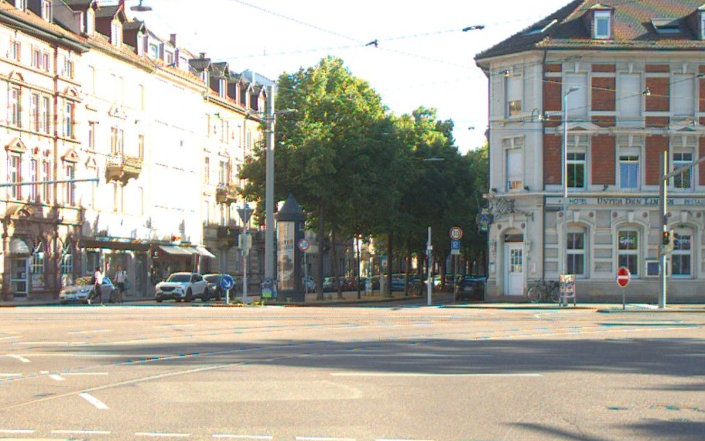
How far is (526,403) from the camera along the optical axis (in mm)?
13629

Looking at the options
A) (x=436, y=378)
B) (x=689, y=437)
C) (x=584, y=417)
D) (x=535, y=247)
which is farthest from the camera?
(x=535, y=247)

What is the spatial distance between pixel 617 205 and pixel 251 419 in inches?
1926

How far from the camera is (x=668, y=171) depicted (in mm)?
58989

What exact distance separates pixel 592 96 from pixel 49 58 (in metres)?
31.9

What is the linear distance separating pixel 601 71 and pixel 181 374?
45825 millimetres

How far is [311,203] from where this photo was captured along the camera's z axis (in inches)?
2772

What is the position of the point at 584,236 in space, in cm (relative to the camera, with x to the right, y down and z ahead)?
(1078, 69, 5895)

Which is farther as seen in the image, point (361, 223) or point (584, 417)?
point (361, 223)

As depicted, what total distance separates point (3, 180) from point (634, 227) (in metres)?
32.8

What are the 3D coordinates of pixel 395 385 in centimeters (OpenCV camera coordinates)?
(52, 192, 1523)

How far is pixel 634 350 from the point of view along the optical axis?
2164cm

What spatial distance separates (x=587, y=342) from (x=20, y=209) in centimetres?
4953

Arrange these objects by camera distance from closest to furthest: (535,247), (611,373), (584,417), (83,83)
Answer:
1. (584,417)
2. (611,373)
3. (535,247)
4. (83,83)

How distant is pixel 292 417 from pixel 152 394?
2.29 meters

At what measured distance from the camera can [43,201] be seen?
233 feet

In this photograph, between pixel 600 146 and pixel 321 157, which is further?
pixel 321 157

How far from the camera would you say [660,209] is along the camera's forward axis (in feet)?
177

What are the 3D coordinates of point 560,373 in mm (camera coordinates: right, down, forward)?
(2867, 2005, 17376)

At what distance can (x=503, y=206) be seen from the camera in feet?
197

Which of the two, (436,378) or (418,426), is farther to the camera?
(436,378)

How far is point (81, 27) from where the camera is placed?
76182 millimetres

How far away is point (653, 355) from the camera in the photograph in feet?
68.4
